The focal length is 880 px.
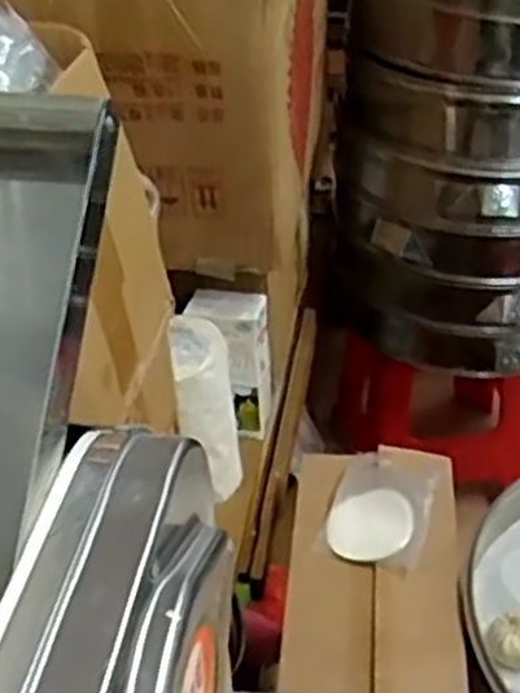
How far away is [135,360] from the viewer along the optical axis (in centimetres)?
72.7

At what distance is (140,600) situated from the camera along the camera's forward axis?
0.370 metres

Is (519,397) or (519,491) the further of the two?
(519,397)

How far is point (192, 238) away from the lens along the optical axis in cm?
102.6

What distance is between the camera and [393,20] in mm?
1321

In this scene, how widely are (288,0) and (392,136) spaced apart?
533 millimetres

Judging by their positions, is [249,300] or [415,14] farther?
[415,14]

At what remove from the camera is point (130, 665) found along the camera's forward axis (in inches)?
13.73

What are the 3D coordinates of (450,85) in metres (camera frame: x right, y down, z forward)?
(0.281, -0.386, 1.277)

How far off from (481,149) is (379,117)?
174 millimetres

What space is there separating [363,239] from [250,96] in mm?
586

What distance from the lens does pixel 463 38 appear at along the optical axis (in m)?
1.299

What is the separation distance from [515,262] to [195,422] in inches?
25.72

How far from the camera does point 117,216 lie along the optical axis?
2.288ft

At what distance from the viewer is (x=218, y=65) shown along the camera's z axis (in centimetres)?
91.4

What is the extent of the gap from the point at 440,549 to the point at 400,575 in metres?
0.056

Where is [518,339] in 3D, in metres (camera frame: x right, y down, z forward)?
(0.436, -0.012, 1.451)

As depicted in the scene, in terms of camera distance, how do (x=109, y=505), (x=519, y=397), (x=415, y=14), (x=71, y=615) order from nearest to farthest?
(x=71, y=615), (x=109, y=505), (x=415, y=14), (x=519, y=397)

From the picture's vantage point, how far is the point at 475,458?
1808 millimetres

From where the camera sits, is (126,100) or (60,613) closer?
(60,613)

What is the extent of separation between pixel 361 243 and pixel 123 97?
0.637 m

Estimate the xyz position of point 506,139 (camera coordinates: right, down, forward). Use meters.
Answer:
(0.398, -0.335, 1.391)

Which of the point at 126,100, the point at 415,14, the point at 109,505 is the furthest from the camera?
the point at 415,14
